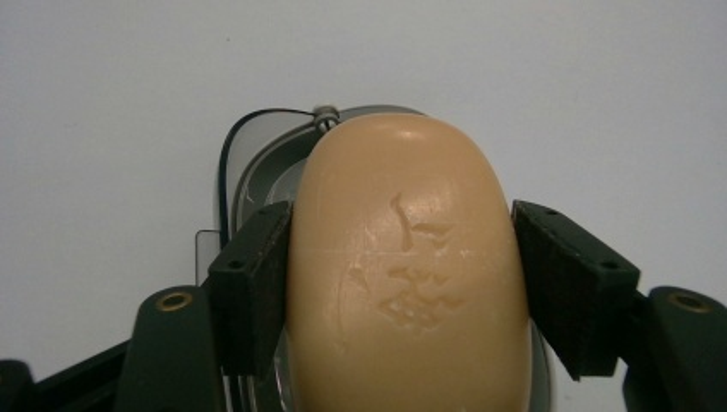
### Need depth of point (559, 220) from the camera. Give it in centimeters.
It's about 8.7 cm away.

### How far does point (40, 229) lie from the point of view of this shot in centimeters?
Point (40, 229) sits about 16.4 cm away.

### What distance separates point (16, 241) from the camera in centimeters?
16.1 cm from the camera.

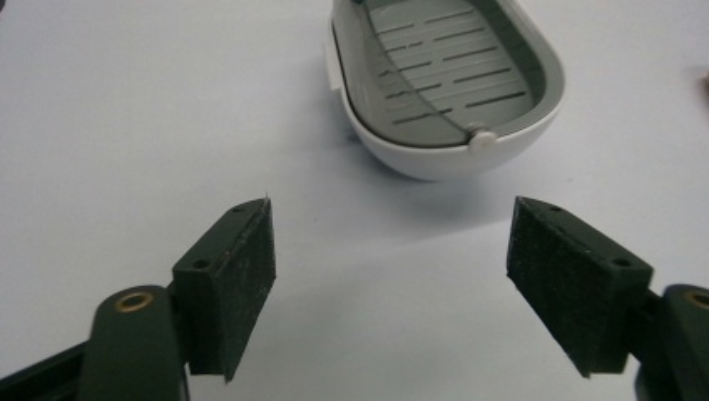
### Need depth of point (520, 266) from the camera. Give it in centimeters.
It's about 9.4 cm away.

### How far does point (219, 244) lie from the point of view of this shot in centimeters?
Point (219, 244) sits about 7.3 cm away.

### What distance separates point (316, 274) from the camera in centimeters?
14.3 cm from the camera.

